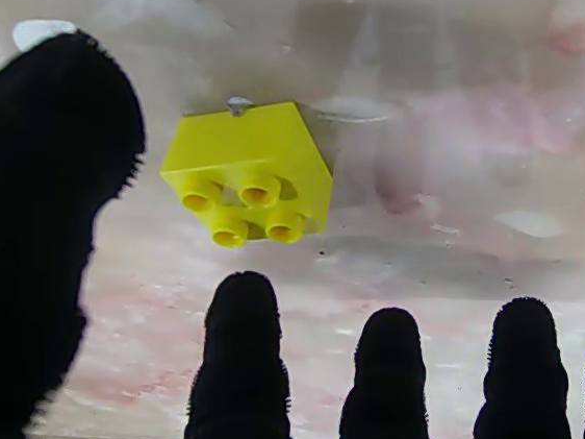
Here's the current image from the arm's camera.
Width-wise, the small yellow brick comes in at 0.046 m.
